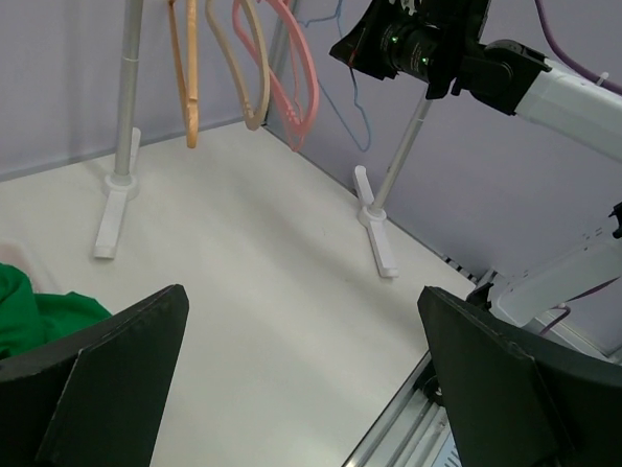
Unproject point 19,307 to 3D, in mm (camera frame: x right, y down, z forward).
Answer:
(-204, 52, 280)

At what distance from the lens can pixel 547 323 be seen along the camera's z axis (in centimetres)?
85.4

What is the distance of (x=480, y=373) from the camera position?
9.8 centimetres

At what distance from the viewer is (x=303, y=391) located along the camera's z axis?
576 mm

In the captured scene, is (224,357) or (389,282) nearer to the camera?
(224,357)

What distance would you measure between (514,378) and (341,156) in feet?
3.328

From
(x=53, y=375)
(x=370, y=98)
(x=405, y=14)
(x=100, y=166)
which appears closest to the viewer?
(x=53, y=375)

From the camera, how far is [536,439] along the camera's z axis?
0.074 m

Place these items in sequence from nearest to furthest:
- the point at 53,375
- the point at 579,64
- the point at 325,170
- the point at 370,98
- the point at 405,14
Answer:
the point at 53,375 < the point at 405,14 < the point at 579,64 < the point at 370,98 < the point at 325,170

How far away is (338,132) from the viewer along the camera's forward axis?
3.432ft

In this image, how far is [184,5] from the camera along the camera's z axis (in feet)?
2.577

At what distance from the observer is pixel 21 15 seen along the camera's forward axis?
0.595 m

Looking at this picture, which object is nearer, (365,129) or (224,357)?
(224,357)

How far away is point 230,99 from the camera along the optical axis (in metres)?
1.048

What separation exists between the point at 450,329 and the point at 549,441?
0.163ft

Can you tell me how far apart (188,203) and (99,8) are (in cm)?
35.3

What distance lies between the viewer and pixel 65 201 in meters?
0.698

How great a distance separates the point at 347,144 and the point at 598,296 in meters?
0.641

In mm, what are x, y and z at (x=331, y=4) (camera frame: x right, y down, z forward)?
(47, -519, 926)

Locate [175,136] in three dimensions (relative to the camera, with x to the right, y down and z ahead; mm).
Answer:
(-318, -227, 952)

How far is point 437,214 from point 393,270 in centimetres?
24.3

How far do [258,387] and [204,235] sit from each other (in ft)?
0.982
